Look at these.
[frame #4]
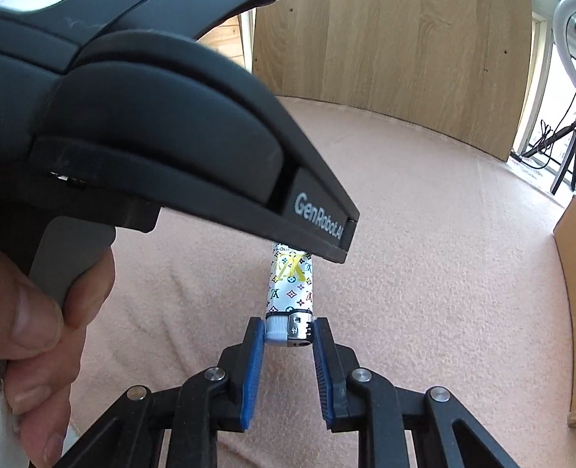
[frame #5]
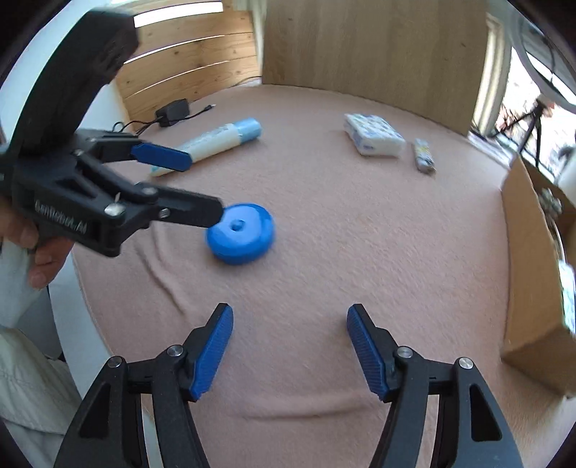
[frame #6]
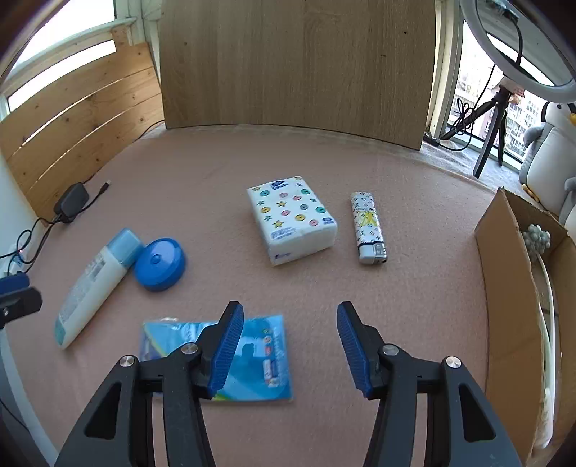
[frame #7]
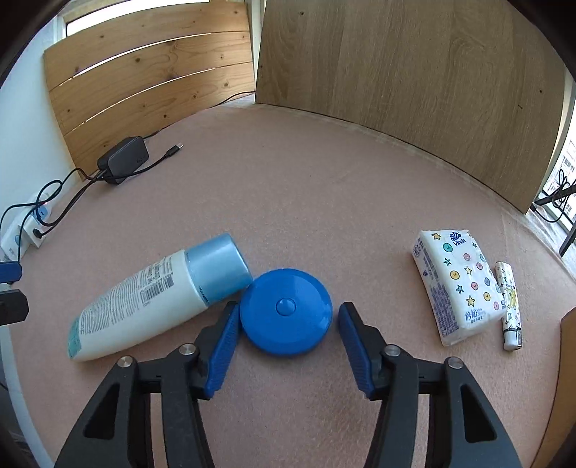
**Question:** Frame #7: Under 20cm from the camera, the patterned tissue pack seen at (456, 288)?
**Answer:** yes

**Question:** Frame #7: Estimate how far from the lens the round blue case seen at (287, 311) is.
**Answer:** around 11.2cm

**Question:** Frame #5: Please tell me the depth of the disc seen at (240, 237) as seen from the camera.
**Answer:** around 14.5cm

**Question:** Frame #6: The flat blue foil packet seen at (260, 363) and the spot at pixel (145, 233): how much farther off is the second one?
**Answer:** around 8.3cm

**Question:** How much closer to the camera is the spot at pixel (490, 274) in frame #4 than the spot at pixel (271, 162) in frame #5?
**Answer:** 5.7cm

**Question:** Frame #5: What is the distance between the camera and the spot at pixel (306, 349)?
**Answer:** around 11.4cm

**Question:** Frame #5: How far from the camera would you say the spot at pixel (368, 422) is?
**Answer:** around 8.5cm

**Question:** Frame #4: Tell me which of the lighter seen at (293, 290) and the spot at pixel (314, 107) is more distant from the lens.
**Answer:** the spot at pixel (314, 107)

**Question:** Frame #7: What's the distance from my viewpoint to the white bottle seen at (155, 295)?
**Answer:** around 10.0cm

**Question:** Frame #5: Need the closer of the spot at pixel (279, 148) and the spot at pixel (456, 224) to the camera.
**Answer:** the spot at pixel (456, 224)

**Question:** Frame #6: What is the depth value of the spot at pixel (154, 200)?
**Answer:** around 24.2cm

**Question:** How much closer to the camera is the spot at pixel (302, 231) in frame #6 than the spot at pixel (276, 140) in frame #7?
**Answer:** 10.4cm

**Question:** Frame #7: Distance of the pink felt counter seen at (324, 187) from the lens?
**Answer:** around 19.8cm

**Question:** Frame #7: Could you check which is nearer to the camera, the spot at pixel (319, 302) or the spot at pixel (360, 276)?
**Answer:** the spot at pixel (319, 302)

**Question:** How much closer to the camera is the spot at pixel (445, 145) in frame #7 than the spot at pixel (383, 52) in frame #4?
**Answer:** 11.2cm

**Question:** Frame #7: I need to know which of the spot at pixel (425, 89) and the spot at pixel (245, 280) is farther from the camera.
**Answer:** the spot at pixel (425, 89)

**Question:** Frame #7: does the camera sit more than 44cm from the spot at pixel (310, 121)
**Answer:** no

